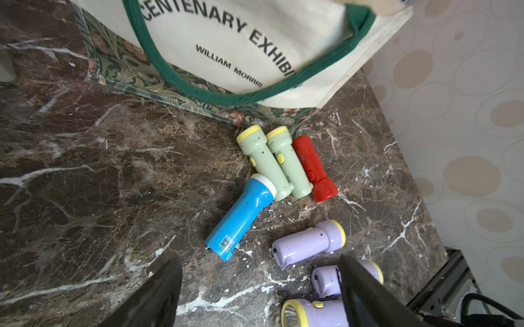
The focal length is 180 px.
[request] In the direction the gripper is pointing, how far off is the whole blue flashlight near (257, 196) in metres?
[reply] ~0.150 metres
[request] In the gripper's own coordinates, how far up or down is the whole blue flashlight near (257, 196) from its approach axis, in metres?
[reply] Down 0.069 metres
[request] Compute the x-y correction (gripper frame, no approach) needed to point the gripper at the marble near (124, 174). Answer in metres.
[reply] Left 0.173 metres, down 0.030 metres
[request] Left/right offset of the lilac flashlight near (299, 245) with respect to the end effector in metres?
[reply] Right 0.059 metres
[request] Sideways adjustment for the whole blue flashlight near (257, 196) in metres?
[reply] Left 0.003 metres
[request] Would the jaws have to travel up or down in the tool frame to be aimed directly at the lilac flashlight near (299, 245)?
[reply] Down
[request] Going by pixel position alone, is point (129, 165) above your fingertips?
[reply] Yes
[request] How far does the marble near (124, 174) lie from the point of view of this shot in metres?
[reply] ~0.235 metres
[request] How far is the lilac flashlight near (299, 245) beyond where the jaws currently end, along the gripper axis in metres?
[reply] ~0.127 metres
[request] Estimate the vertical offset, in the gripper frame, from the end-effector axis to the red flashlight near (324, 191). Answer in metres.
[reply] Down 0.099 metres
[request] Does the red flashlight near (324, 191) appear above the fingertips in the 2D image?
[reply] Yes
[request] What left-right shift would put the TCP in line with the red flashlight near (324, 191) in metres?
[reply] Right 0.116 metres
